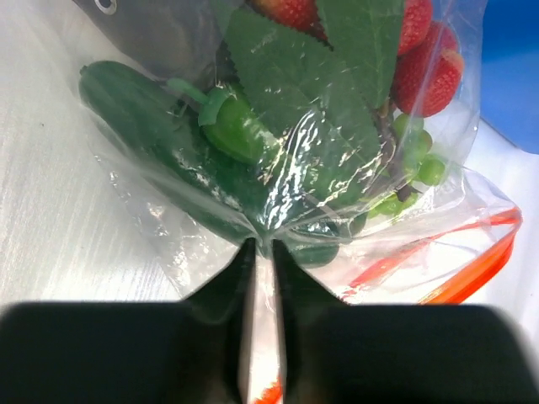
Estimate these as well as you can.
[request] Does nudging the dark green cucumber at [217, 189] on its right side, as the camera sees it, move it farther or closer, relative to the thick orange zip strip?
[reply] farther
[request] With y measured downward from the top of the image, whose center has the higher y number, the thick orange zip strip or the dark green cucumber?
[reply] the thick orange zip strip
[request] Pulling the thick orange zip strip toward the side edge of the photo it's closest to: right or left?
[reply] right
